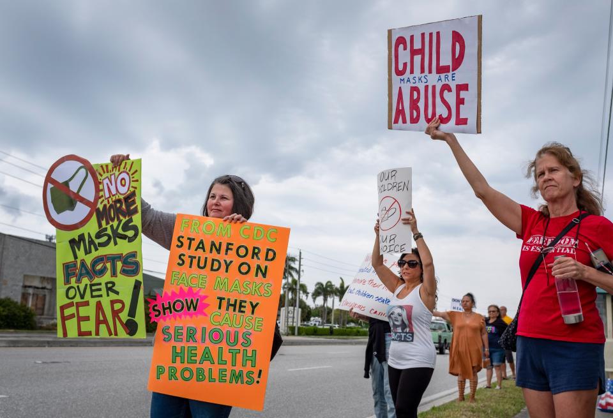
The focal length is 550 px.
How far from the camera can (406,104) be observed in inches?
144

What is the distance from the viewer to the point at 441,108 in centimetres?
352

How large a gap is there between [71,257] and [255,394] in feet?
4.18

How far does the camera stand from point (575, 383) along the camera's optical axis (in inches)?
98.2

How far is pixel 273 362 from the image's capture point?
1502 cm

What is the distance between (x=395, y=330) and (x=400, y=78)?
7.02ft

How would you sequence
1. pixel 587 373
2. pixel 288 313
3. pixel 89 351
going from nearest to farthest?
1. pixel 587 373
2. pixel 89 351
3. pixel 288 313

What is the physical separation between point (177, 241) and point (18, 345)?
1637cm

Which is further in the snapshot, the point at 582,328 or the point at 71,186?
the point at 71,186

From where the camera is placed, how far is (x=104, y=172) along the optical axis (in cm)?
320

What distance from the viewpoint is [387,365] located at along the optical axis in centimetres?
534

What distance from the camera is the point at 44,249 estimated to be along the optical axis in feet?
107

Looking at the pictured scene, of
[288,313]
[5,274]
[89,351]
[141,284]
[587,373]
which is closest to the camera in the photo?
[587,373]

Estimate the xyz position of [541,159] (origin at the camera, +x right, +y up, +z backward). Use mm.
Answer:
(1242, 260, -2881)

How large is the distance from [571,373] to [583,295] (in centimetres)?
37

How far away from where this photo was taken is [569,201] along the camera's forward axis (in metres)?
2.81

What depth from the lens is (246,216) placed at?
127 inches

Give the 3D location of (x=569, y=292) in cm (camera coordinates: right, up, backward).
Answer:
(123, -39, -255)

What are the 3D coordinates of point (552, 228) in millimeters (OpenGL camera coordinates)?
(1254, -101, -2787)

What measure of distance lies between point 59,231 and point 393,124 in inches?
85.6

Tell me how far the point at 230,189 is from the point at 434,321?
2703 cm

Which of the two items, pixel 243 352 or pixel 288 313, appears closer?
pixel 243 352

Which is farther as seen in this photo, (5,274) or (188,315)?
(5,274)
